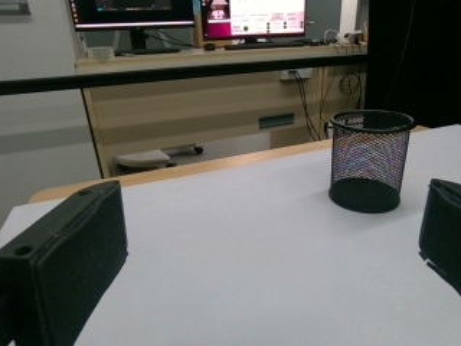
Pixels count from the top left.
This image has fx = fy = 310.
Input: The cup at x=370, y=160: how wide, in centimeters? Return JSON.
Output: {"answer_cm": 7.5}
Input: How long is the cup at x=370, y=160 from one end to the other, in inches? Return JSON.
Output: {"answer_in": 5.0}
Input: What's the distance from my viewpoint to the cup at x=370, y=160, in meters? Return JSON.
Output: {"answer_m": 0.328}
